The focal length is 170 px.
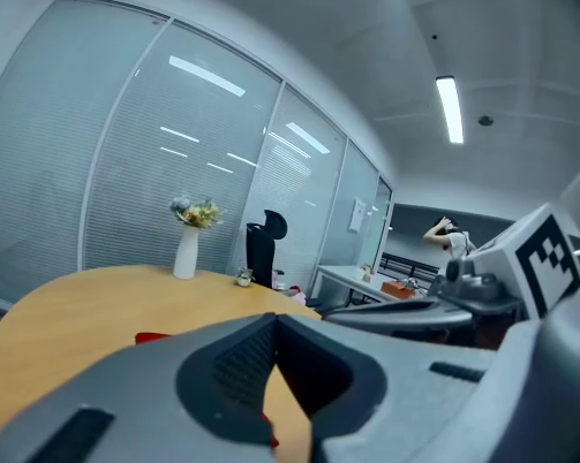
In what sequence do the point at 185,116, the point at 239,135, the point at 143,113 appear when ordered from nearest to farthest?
the point at 143,113 → the point at 185,116 → the point at 239,135

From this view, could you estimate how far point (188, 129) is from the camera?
37.21 inches

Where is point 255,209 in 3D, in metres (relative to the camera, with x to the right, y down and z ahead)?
(-0.286, -0.187, 1.408)

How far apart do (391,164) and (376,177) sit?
80.9 cm

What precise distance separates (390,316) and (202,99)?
1456mm

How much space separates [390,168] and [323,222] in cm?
227.6

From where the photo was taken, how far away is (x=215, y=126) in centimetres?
105.4

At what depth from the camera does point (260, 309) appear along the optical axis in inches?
24.67

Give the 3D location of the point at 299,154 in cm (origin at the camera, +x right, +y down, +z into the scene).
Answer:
(9.6, -74.2, 159.5)

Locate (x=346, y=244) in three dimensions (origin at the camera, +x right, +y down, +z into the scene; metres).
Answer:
(0.816, 0.193, 2.460)

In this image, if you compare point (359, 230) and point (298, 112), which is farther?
point (359, 230)

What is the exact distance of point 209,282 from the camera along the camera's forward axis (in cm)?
71.7

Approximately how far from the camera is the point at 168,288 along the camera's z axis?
1.781 feet

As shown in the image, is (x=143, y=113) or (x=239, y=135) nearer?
(x=143, y=113)

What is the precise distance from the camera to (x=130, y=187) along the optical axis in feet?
2.619

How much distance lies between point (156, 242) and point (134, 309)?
772 mm

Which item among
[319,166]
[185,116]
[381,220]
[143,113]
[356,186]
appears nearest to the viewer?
[143,113]

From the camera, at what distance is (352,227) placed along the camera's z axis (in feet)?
8.113

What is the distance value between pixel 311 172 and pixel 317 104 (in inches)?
29.86

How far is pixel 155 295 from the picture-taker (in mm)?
464

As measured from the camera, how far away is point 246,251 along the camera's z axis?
4.686ft

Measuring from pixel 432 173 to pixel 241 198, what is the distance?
149.64 inches

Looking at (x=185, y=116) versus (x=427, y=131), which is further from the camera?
(x=427, y=131)
